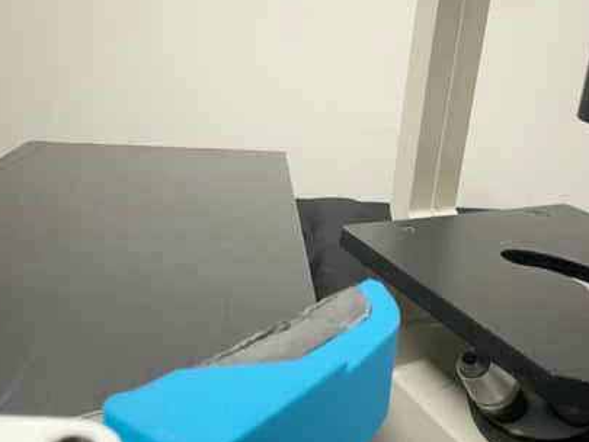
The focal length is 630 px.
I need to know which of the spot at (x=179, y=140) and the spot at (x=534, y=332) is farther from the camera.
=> the spot at (x=179, y=140)
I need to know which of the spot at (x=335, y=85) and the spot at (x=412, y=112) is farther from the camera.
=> the spot at (x=335, y=85)
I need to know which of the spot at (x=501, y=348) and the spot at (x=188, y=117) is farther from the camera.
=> the spot at (x=188, y=117)
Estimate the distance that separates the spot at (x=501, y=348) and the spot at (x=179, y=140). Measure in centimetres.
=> approx. 90.0 centimetres
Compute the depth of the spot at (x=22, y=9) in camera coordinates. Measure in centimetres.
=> approx. 100.3 centimetres
